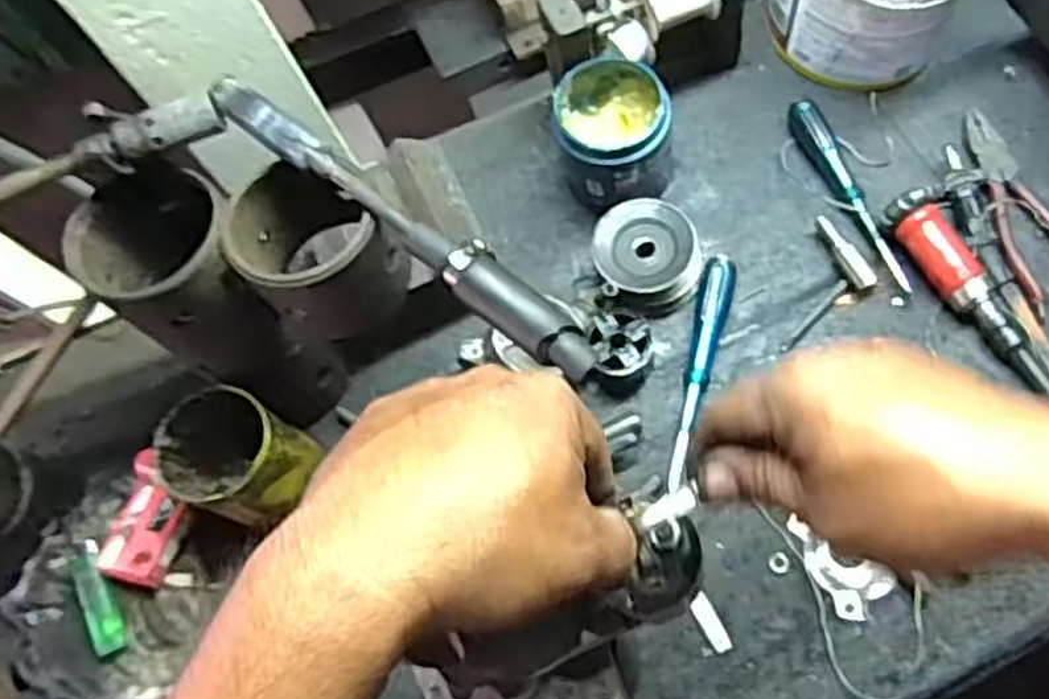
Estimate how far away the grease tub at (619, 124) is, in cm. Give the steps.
Edge pixels: (604, 55), (603, 212)
True size across the line of sight ≈ 12.9 cm
Size in the image = √((604 - 603)² + (212 - 55)²) = 157 px
Focal length ≈ 910 px
Distance = focal length × true size / size in the image = 910 × 12.9 / 157 = 74.8 cm
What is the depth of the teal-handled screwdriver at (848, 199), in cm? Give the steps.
Edge pixels: (793, 102), (908, 294)
True size across the line of sight ≈ 18.7 cm
Size in the image = √((908 - 793)² + (294 - 102)²) = 224 px
Distance = focal length × true size / size in the image = 910 × 18.7 / 224 = 76.0 cm
